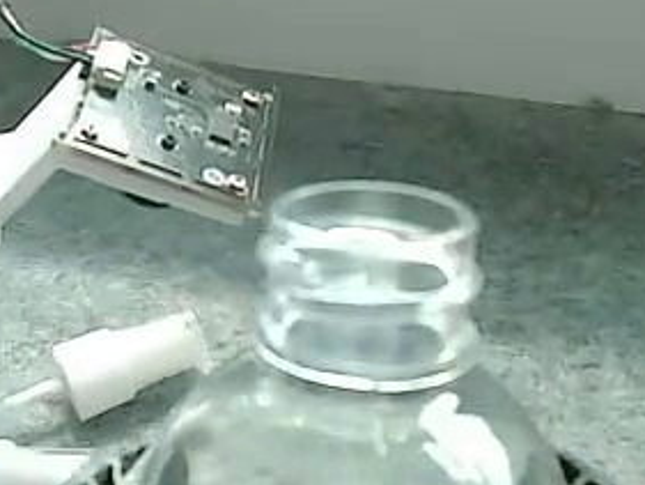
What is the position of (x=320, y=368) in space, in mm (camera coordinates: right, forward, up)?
(0, 107, -13)

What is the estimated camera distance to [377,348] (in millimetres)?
106

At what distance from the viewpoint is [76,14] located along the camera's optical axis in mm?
505

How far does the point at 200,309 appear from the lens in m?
0.342

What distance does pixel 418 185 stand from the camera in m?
0.405

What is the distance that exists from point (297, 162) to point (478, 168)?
0.073m

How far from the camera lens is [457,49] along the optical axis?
46.2 centimetres

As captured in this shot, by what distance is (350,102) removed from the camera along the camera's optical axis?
46.3cm

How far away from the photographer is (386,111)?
454 millimetres

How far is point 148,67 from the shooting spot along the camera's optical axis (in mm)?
216

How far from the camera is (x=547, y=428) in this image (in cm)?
29.6

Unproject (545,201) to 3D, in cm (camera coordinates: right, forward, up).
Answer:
(8.4, 39.5, 1.6)

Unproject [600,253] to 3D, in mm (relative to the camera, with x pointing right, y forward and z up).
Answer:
(98, 368, -4)

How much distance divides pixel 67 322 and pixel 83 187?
3.34 inches
